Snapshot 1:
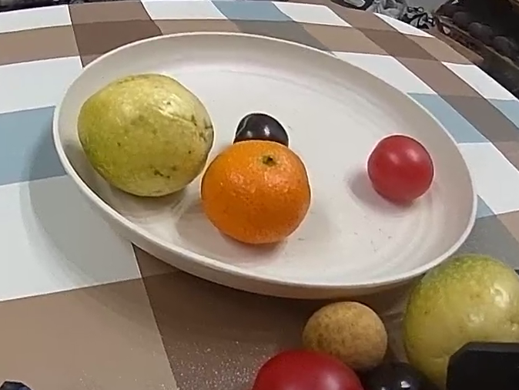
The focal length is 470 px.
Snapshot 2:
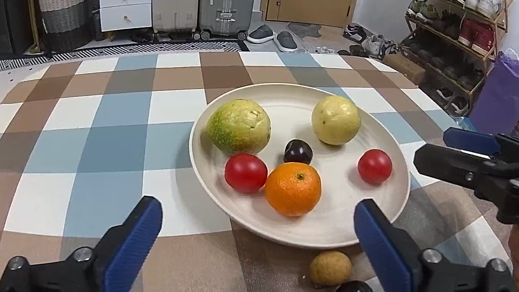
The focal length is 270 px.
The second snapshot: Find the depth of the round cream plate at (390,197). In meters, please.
0.203 meters
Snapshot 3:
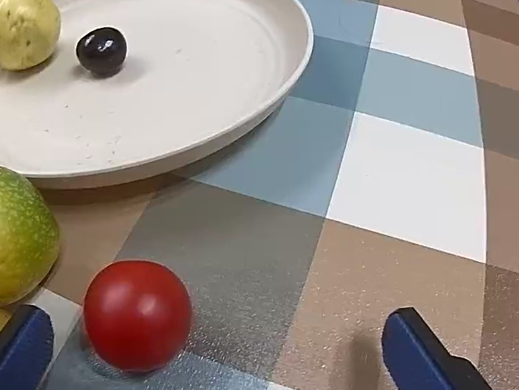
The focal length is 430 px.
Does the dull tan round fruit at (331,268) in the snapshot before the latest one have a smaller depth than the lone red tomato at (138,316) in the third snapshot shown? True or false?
False
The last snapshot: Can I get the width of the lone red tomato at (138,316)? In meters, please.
0.031 meters
